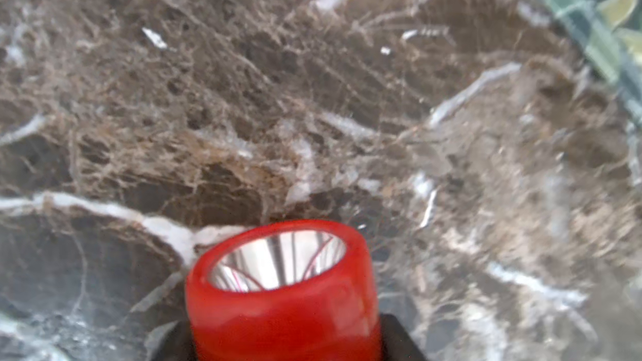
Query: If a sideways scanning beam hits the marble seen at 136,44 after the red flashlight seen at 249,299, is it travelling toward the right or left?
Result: left
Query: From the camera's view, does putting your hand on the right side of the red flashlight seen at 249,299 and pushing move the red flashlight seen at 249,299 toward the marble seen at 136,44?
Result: yes
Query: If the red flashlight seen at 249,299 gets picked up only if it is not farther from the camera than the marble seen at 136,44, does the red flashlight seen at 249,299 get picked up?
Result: yes
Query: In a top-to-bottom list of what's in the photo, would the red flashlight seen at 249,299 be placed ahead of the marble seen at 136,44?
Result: no
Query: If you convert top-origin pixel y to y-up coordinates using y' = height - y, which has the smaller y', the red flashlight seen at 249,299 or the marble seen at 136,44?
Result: the red flashlight
